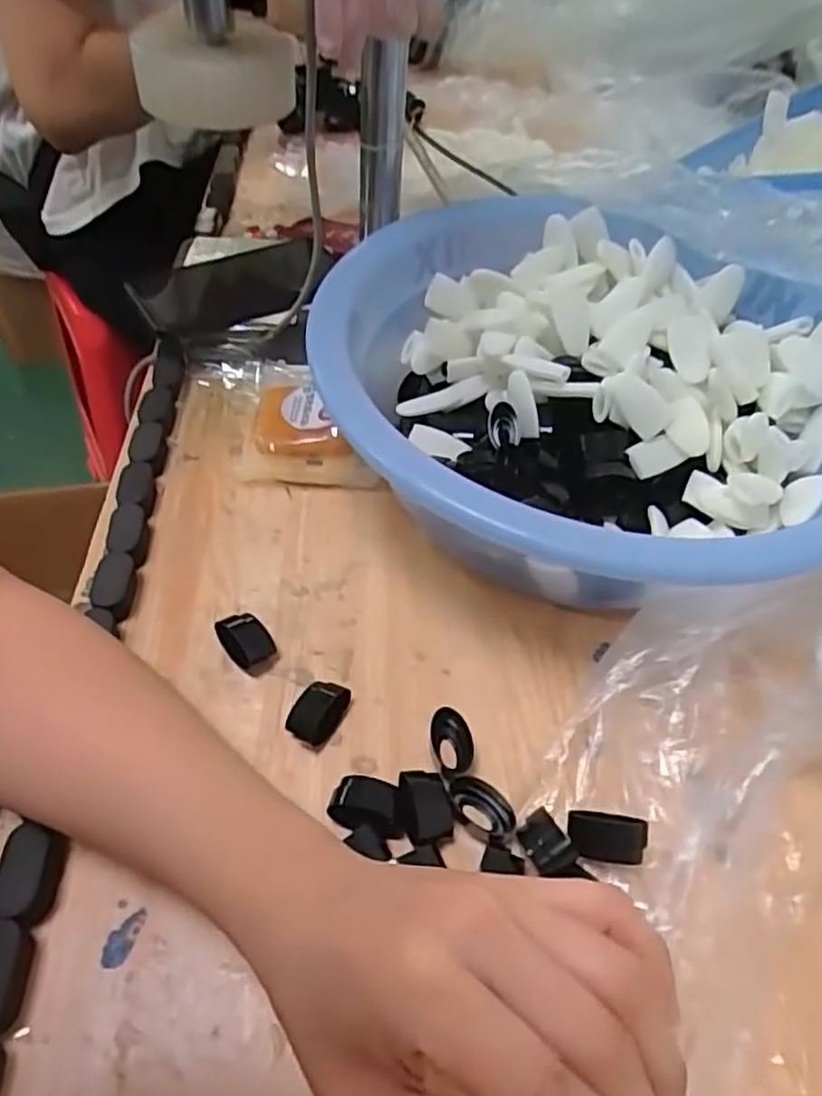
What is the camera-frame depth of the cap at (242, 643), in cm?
38.1
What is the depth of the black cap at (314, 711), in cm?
35.5
